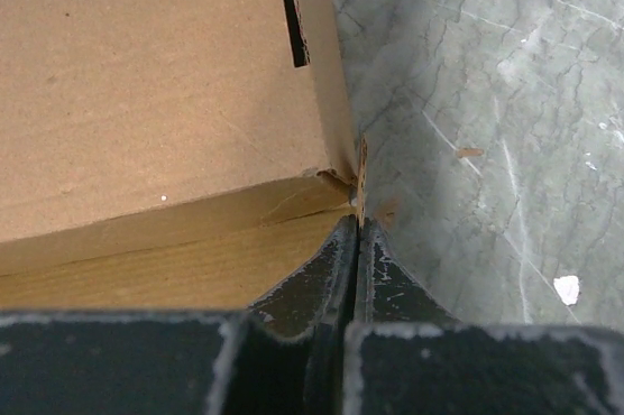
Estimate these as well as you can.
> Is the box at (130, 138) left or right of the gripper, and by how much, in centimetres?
Estimate: 6.4 cm to the left.
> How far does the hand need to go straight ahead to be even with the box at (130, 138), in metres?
About 0.010 m, forward only.
